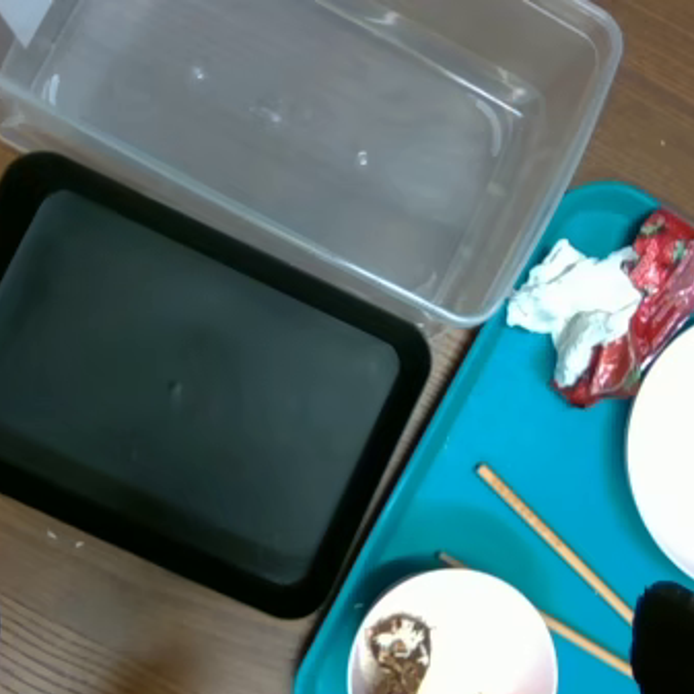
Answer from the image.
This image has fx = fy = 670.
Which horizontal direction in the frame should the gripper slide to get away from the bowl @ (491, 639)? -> Left
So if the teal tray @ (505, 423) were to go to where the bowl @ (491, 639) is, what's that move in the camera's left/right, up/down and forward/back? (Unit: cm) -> Left 1.7 centimetres, down 12.7 centimetres and back 3.2 centimetres
